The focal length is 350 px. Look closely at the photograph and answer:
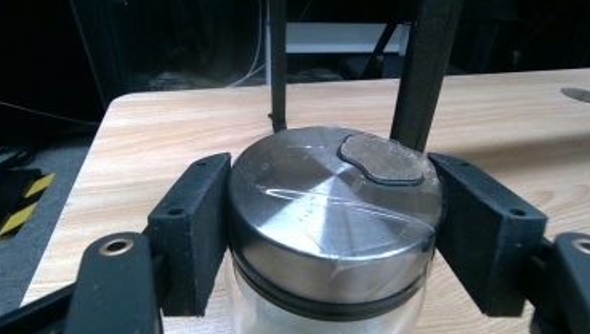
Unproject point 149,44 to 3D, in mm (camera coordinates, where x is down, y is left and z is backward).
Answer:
(-669, 790, -1872)

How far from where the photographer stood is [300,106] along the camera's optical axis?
0.301 m

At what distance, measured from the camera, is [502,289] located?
0.070m

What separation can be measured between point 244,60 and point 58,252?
1924 millimetres

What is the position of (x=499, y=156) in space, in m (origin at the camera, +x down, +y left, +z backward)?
(-0.007, -0.144, -0.244)

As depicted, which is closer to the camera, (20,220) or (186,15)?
(20,220)

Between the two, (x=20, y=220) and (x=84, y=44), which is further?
(x=84, y=44)

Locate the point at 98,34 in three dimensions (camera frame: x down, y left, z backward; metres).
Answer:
(-0.435, 0.645, -1.124)

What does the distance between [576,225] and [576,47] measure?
1283mm

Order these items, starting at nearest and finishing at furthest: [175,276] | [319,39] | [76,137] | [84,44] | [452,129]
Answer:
[175,276] < [452,129] < [84,44] < [76,137] < [319,39]

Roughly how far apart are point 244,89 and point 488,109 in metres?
0.219

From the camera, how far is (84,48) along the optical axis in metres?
1.099

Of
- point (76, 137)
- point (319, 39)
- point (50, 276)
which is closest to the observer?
point (50, 276)

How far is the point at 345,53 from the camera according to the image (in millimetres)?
1717

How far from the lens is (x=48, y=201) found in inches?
41.74

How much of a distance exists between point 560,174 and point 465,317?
0.147 meters

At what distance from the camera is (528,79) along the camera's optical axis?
0.377 metres

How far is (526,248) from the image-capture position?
0.220 feet

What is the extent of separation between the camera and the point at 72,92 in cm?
115.8

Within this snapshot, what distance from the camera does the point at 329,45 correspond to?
5.535ft

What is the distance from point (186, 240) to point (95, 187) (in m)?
0.160

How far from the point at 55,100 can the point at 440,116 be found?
1259 mm

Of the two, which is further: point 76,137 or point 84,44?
point 76,137
